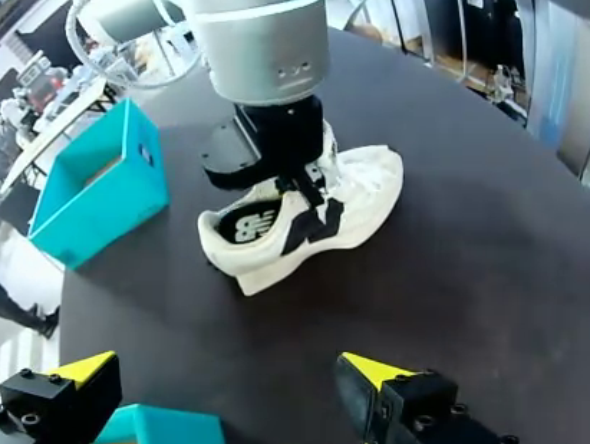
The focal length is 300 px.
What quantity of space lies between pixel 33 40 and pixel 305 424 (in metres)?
7.24

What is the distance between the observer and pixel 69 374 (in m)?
0.07

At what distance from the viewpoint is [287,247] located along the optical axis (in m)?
0.36

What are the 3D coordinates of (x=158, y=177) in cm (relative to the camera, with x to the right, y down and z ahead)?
(-27.9, -9.7, 58.2)

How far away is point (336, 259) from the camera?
392 millimetres

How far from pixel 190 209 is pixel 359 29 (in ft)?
3.94

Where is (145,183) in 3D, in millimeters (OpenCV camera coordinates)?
(-273, -76, 511)

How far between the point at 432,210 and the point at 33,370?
2466mm

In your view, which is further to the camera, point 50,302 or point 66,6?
point 66,6

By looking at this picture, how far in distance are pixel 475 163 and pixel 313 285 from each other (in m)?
0.32

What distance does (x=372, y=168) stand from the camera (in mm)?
377

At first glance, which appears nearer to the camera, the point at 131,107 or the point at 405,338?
the point at 405,338

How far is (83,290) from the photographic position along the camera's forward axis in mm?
504

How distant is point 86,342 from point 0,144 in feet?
19.14

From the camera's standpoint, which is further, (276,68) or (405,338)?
(405,338)

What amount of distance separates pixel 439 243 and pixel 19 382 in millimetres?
408

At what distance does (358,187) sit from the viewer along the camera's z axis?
1.202ft

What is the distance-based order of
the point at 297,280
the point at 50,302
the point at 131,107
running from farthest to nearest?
the point at 50,302, the point at 131,107, the point at 297,280

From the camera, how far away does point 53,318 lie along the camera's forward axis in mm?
1584

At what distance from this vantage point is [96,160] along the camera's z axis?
758 mm

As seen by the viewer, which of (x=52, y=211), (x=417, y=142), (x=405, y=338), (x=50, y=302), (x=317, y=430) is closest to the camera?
(x=317, y=430)

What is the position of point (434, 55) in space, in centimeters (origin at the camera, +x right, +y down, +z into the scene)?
(107.3, -119.3, 180.6)

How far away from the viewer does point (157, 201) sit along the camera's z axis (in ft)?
1.80
